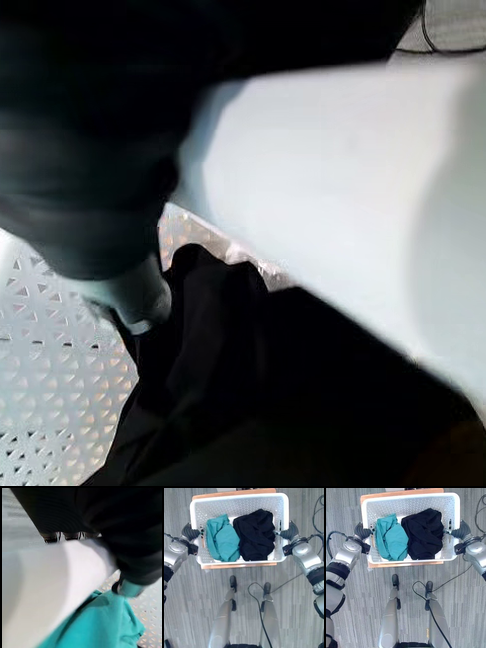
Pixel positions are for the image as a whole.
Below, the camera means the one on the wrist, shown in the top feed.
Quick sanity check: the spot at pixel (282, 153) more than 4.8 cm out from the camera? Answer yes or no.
yes

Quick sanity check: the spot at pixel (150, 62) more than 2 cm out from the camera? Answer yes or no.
yes

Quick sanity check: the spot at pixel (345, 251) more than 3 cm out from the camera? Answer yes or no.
yes

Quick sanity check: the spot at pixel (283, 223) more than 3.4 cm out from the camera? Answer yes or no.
yes

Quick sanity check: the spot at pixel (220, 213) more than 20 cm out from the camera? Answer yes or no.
no

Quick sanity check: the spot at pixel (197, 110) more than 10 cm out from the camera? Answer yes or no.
no

